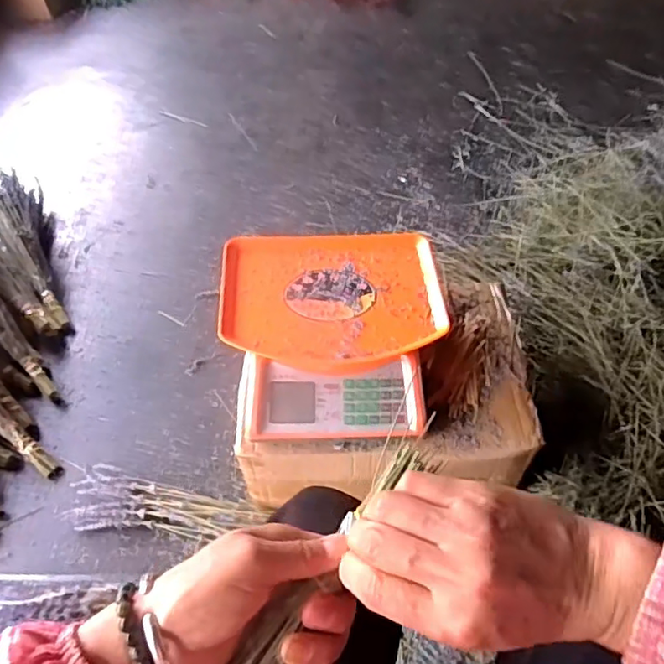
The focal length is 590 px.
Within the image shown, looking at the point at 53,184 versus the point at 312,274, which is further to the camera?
the point at 53,184

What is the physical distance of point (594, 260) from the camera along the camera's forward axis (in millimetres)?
1111

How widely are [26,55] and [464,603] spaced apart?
1970 mm

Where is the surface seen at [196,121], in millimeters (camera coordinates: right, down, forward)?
(-357, -553, 1553)

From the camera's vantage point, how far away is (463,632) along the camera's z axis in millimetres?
258

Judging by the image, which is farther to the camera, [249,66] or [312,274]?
[249,66]

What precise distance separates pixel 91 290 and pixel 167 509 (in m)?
0.514

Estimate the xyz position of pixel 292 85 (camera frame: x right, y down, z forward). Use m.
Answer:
(-0.111, -0.691, 1.650)

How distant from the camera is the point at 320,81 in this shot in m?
1.655

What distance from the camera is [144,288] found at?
46.04 inches

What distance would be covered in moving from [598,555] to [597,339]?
84.0 centimetres

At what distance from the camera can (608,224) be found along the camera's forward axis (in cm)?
112.3

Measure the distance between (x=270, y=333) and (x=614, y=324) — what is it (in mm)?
655

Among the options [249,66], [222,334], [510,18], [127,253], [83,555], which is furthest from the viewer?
[510,18]

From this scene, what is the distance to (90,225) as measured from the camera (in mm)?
1281

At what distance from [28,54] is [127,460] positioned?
54.80 inches

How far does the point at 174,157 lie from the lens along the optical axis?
4.759 feet

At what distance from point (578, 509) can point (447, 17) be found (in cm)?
168.0

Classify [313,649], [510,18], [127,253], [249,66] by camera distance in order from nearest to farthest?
[313,649] < [127,253] < [249,66] < [510,18]

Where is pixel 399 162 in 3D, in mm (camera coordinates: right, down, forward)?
(164, -412, 1432)

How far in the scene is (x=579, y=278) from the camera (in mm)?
1115

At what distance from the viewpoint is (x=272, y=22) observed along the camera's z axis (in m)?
1.877

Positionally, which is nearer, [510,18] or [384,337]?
[384,337]
